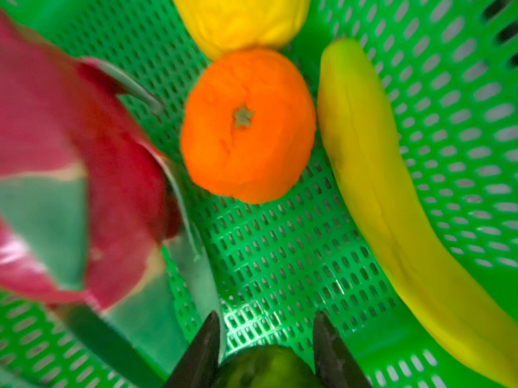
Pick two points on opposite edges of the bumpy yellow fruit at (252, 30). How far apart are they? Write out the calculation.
Actual size ≈ 5.6 cm
Edge pixels: (187, 30), (299, 30)
Size in the image = 299 - 187 = 112 px
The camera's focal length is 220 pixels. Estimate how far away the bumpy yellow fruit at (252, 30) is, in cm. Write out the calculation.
Depth = focal length * actual size / size in the image = 220 * 5.6 / 112 = 11.0 cm
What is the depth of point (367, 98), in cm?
10.8
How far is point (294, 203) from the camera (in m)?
0.148
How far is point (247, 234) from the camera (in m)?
0.153
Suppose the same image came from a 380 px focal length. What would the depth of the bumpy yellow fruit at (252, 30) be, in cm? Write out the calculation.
Depth = focal length * actual size / size in the image = 380 * 5.6 / 112 = 19.0 cm
